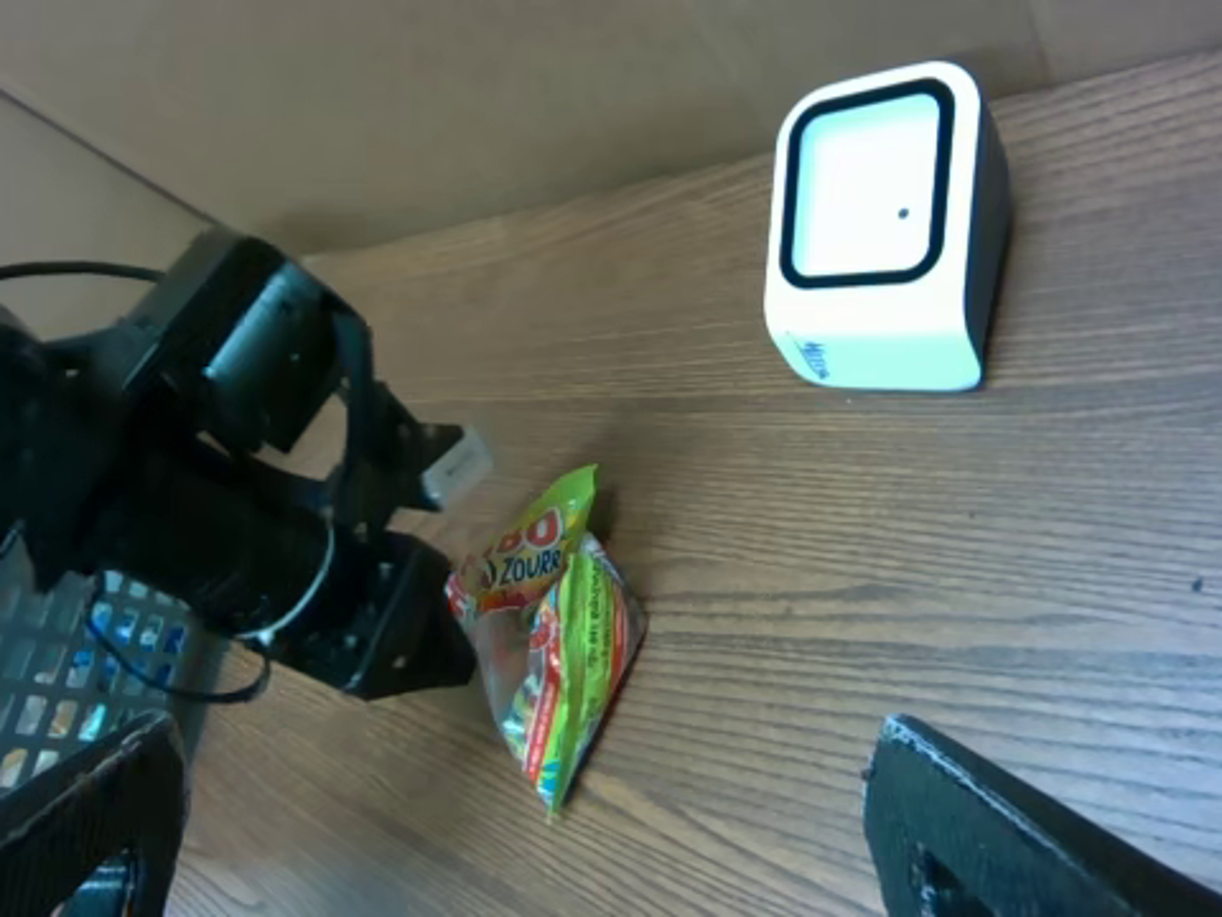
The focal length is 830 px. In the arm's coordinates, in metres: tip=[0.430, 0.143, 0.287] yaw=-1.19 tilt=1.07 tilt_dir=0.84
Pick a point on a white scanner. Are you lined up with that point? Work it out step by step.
White scanner: pixel (889, 238)
Going straight down, the gripper lands at: (1036, 844)
Offset right in the image ≈ 0.014 m (as if seen from straight overhead; perspective puts the point's pixel left of the landing spot)
Offset up in the image ≈ 0.229 m
Image right, in the arm's axes = (cos(yaw), sin(yaw)) = (cos(-1.19), sin(-1.19)) = (0.372, -0.928)
Image up, in the arm's axes = (-sin(yaw), cos(yaw)) = (0.928, 0.372)
Move = offset right · image right + offset up · image up = 0.014 · (0.372, -0.928) + 0.229 · (0.928, 0.372) = (0.218, 0.072) m
Target = tip + move = (0.430, 0.143) + (0.218, 0.072) = (0.648, 0.215) m
Length of the move = √(0.218² + 0.072²) = 0.230 m
Lined up (within 0.02 m)? 0.230 ≥ 0.02, so no
